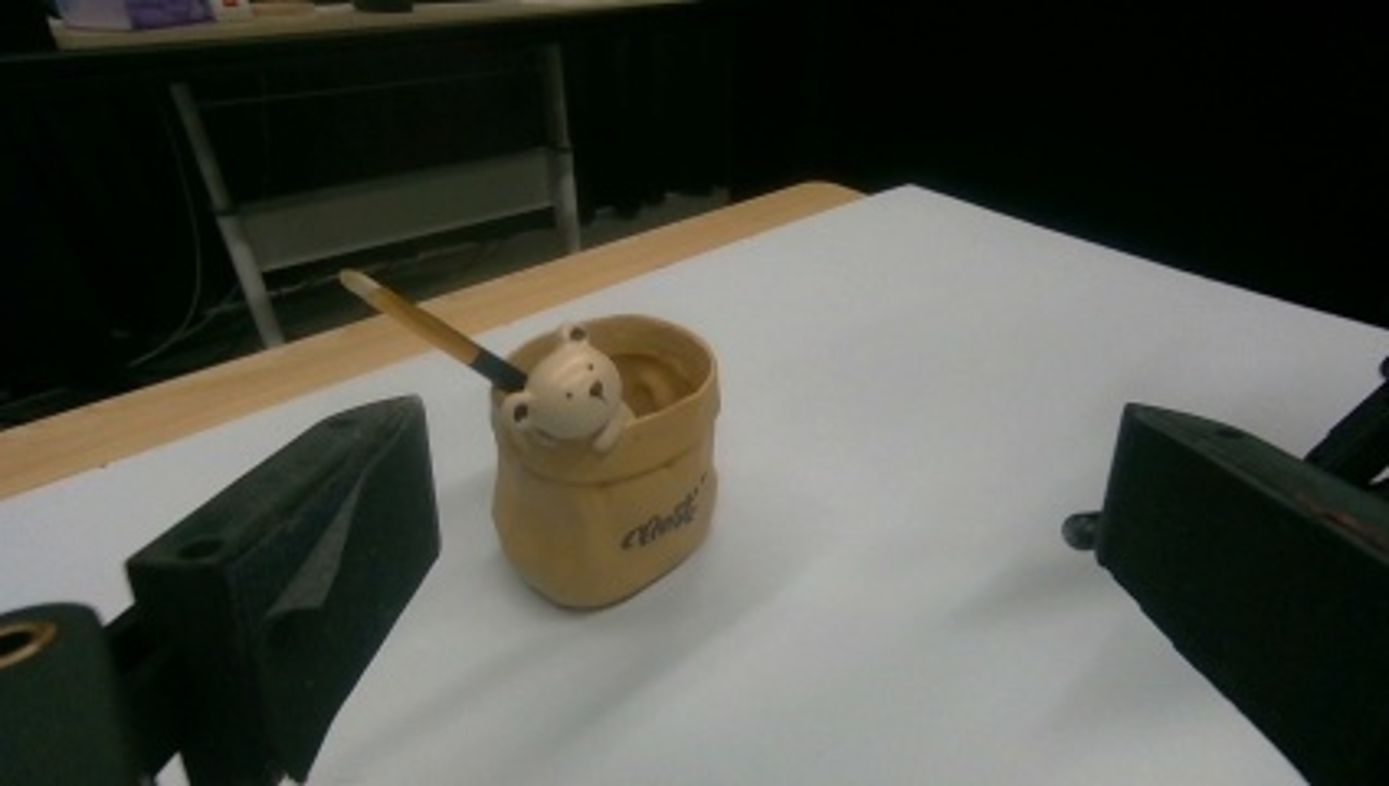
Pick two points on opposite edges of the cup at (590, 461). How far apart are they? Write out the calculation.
Actual size ≈ 7.2 cm
Endpoints: (499, 461), (712, 461)
Size in pixels = 712 − 499 = 213 px
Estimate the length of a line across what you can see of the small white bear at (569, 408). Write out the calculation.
Actual size ≈ 3.0 cm
Endpoints: (542, 442), (608, 360)
Size in pixels = √((608 − 542)² + (442 − 360)²) = 105 px
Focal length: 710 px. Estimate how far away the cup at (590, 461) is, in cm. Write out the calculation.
Distance from the camera = focal length × actual size / size in pixels = 710 × 7.2 / 213 = 24.0 cm
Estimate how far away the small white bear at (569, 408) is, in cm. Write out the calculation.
Distance from the camera = focal length × actual size / size in pixels = 710 × 3.0 / 105 = 20.3 cm
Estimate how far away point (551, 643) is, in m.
0.24
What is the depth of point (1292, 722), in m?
0.07
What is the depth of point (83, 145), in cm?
132.4
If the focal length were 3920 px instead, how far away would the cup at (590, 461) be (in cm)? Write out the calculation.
Distance from the camera = focal length × actual size / size in pixels = 3920 × 7.2 / 213 = 132.5 cm
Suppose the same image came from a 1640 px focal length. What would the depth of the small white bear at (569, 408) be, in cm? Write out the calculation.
Distance from the camera = focal length × actual size / size in pixels = 1640 × 3.0 / 105 = 46.9 cm
